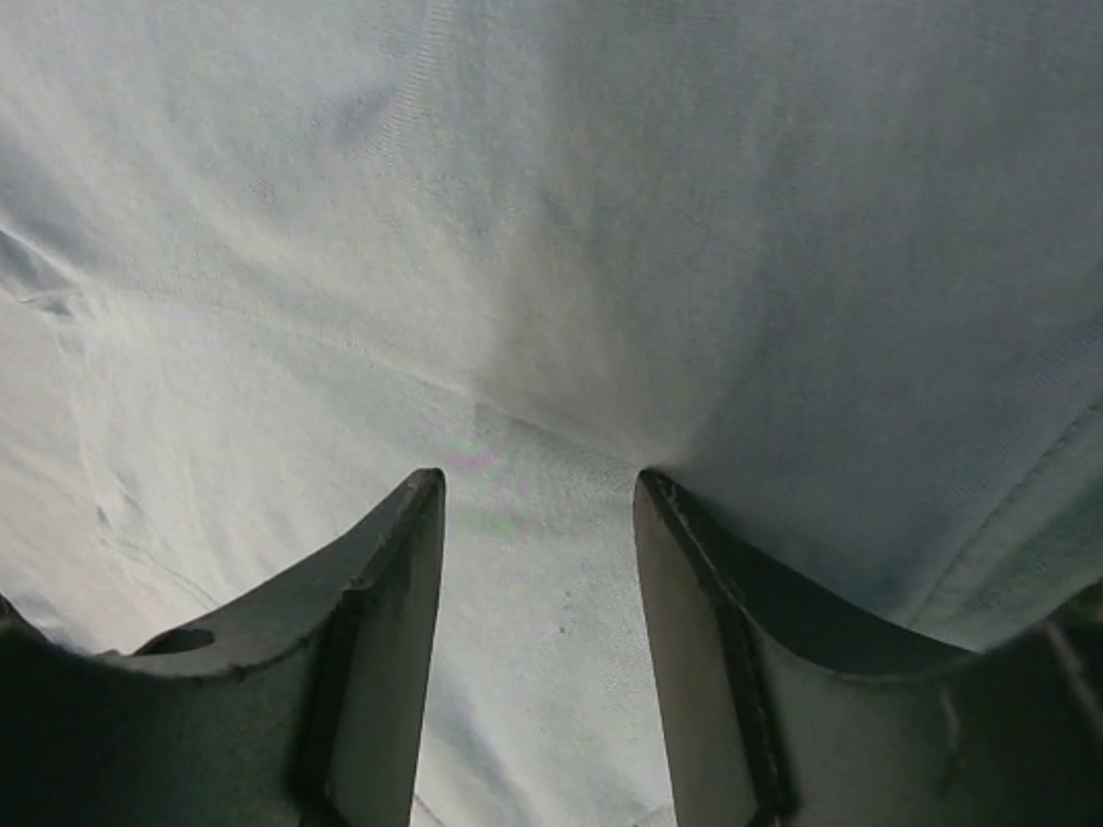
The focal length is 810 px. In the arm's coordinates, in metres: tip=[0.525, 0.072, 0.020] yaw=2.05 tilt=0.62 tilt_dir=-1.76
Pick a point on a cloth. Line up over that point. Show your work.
Cloth: pixel (780, 192)
Spot straight below the gripper: (568, 455)
Error right in the picture: about 0.035 m
Error up in the picture: about 0.057 m
Picture right, in the arm's axes = (cos(yaw), sin(yaw)) = (cos(2.05), sin(2.05)) = (-0.461, 0.887)
Picture up, in the arm's axes = (-sin(yaw), cos(yaw)) = (-0.887, -0.461)
Move = error right * picture right + error up * picture up = 0.035 * (-0.461, 0.887) + 0.057 * (-0.887, -0.461) = (-0.067, 0.005) m
Target = tip + move = (0.525, 0.072) + (-0.067, 0.005) = (0.458, 0.077) m
Length of the move = sqrt((-0.067)^2 + 0.005^2) = 0.067 m
Already lined up (within 0.02 m)? 0.067 >= 0.02, so no
